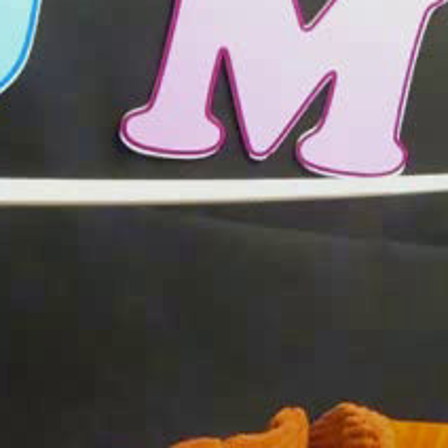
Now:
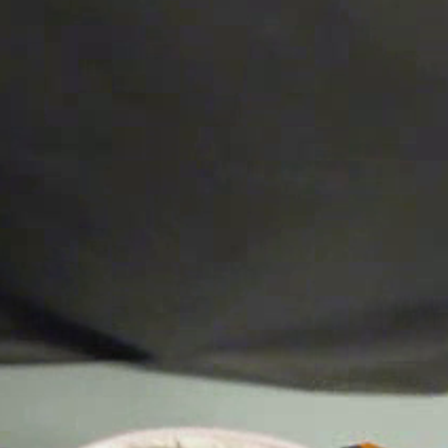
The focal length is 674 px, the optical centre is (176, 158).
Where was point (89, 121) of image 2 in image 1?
out of view
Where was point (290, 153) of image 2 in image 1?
[148, 408]
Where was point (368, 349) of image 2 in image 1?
out of view
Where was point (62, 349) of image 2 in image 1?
out of view
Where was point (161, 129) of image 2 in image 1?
[19, 385]
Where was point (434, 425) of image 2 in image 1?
out of view
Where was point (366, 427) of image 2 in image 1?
out of view
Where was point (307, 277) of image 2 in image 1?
out of view
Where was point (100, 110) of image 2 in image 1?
out of view
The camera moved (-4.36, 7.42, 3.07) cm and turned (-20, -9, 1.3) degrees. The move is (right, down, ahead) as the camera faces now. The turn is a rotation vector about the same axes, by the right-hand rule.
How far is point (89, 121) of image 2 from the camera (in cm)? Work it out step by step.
In image 1: out of view, so can't triangulate
Depth by eye ≈ 83.2 cm
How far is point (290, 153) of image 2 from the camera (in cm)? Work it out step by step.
In image 1: (148, 408)
Lens distortion: too large to triangulate
Depth by eye ≈ 88.4 cm
